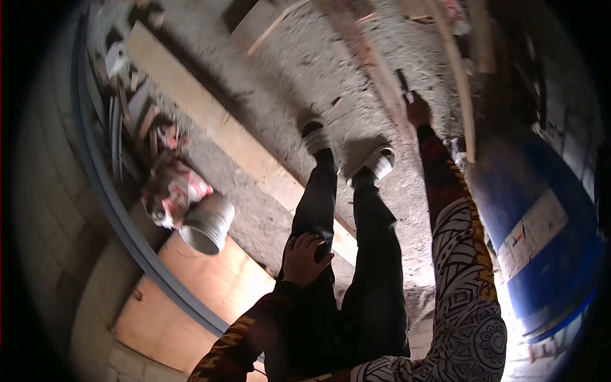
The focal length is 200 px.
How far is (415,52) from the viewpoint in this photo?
0.524 metres

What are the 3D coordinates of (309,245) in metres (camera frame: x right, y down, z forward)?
(-0.007, 0.146, 0.515)

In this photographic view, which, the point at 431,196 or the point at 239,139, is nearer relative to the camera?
the point at 431,196

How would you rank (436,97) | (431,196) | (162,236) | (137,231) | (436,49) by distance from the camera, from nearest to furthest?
(431,196) → (436,49) → (436,97) → (137,231) → (162,236)

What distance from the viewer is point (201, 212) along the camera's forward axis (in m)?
1.104

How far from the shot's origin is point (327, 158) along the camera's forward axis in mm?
833

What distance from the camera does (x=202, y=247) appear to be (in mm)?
1085

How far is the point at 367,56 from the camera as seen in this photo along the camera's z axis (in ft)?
1.727

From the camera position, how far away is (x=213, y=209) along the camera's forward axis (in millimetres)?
1108

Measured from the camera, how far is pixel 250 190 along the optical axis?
1124 mm

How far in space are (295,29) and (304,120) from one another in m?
0.401

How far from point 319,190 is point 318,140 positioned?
0.208m

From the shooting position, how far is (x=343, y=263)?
5.112 feet

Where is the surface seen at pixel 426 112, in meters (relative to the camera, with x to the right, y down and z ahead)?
(0.280, -0.192, 0.389)

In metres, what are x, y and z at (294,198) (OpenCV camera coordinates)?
(-0.087, 0.035, 0.979)

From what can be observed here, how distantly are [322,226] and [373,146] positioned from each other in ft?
1.449

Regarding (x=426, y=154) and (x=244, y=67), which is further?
(x=244, y=67)

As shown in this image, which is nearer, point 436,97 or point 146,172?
point 436,97

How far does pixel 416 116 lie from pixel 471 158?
0.558 m

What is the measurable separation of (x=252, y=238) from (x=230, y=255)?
0.236 meters

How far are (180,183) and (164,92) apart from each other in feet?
1.812

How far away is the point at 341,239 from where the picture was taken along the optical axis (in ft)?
3.732

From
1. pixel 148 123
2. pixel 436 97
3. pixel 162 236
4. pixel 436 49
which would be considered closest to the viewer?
pixel 436 49
